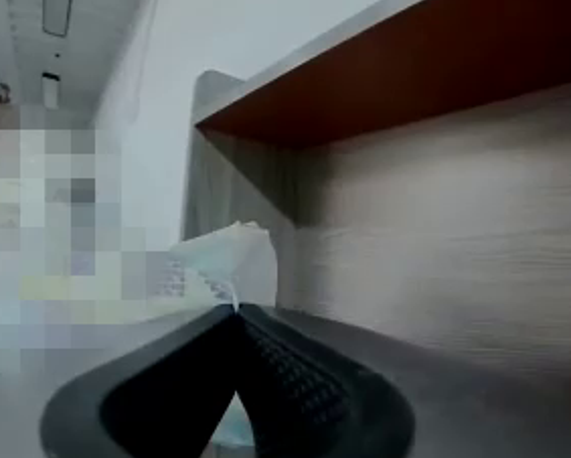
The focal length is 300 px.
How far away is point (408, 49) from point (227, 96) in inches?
5.26

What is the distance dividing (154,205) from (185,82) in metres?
0.330

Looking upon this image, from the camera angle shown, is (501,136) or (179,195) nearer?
(501,136)

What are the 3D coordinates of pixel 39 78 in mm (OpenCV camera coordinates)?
(-3032, -1744, 2729)

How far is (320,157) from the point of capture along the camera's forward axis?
1.032 ft

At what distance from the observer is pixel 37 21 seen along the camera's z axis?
176.4 centimetres

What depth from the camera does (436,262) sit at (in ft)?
0.745

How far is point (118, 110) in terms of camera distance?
4.932ft

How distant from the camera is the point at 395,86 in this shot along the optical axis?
176 mm

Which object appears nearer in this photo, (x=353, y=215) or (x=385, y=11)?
(x=385, y=11)

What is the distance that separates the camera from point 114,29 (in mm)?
2047

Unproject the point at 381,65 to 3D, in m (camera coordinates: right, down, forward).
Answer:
(0.056, -0.088, 0.152)

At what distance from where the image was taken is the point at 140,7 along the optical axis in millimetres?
1552

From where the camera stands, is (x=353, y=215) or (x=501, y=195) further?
(x=353, y=215)

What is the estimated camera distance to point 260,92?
0.620 ft

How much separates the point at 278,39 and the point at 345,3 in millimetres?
127

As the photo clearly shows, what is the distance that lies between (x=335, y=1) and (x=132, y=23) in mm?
2192
